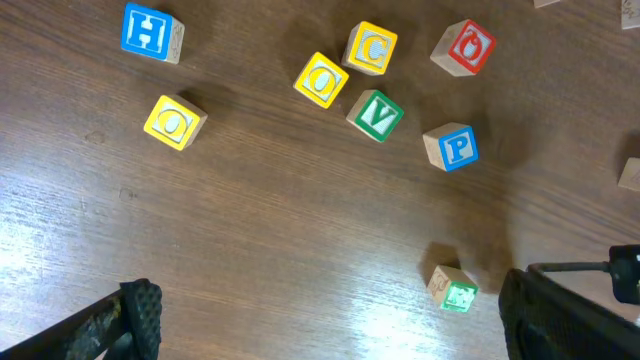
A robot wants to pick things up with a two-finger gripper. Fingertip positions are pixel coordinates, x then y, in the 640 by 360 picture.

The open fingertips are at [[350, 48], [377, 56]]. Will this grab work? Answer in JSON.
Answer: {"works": false, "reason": "too_narrow"}

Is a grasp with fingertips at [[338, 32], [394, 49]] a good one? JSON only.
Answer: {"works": true}

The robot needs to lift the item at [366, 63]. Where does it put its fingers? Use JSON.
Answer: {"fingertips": [[333, 40], [393, 63]]}

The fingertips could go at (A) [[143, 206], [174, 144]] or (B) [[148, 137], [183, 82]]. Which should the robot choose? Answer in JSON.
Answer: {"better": "B", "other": "finger_hits_object"}

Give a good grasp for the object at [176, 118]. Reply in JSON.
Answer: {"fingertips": [[150, 101], [212, 138]]}

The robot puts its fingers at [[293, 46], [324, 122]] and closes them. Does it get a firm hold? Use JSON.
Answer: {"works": true}

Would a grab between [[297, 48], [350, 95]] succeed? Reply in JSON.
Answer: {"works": true}

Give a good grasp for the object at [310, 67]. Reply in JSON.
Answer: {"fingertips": [[291, 62], [344, 100]]}

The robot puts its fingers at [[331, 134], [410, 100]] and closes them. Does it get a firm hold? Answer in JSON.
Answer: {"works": true}

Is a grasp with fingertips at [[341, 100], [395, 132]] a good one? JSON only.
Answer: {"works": true}

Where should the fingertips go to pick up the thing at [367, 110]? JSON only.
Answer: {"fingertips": [[345, 95], [394, 132]]}

